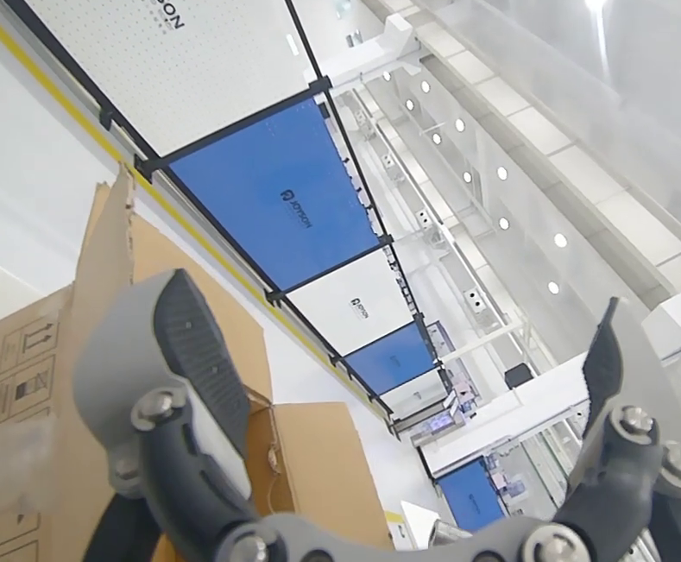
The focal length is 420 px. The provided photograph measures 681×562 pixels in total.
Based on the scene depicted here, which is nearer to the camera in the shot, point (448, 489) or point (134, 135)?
point (134, 135)

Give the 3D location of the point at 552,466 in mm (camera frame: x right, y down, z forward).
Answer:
(3431, 3048, 6238)

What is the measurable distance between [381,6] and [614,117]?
484.0cm

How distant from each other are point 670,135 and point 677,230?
46.39 inches

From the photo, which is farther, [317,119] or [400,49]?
[400,49]

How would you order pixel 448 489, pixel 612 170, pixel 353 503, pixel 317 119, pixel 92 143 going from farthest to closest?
pixel 448 489 → pixel 612 170 → pixel 317 119 → pixel 92 143 → pixel 353 503

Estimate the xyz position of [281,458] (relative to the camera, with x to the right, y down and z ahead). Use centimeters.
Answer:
(-7.1, 21.8, 51.4)

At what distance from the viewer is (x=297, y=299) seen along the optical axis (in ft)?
12.454

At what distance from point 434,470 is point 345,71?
21.720ft

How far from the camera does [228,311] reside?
540 millimetres

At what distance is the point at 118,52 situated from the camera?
2.087 m

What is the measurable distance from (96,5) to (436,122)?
6.850 meters

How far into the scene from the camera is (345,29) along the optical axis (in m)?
7.421

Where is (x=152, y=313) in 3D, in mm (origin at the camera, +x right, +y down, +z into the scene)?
(-41, 7, 97)

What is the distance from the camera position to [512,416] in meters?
5.650

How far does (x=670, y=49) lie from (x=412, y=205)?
451.5cm

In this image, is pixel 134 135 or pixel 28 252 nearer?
pixel 28 252

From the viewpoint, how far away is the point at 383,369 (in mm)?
5081

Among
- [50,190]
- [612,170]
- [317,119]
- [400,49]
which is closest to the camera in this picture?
[50,190]

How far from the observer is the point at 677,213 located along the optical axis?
14.906ft

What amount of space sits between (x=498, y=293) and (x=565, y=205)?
2.132 m

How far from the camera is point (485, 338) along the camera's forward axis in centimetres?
667.0

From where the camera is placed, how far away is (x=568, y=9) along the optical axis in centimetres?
472.0
